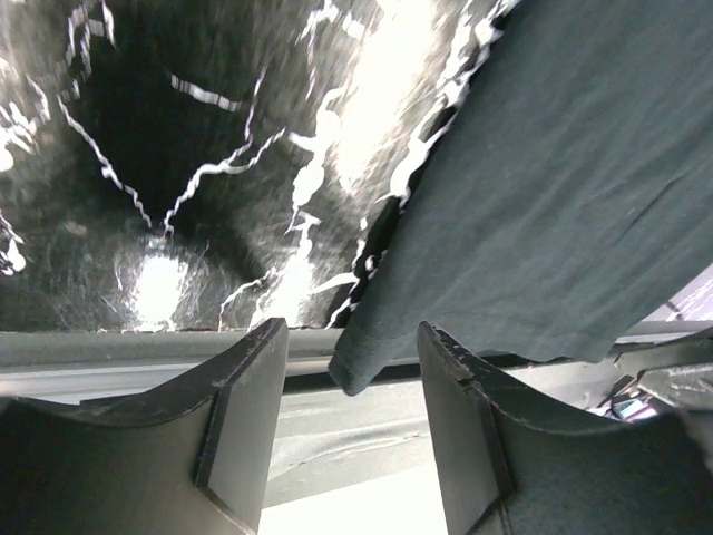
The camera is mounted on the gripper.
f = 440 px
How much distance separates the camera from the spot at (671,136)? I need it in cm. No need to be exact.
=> Approx. 19 centimeters.
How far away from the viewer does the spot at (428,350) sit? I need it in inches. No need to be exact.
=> Approx. 5 inches.
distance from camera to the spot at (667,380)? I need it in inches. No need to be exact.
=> Approx. 12 inches.
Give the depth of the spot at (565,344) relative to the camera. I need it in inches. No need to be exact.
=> Approx. 11 inches.
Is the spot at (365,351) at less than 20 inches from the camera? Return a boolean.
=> True
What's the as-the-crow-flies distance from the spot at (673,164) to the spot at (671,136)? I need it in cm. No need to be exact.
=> Approx. 2 centimeters.
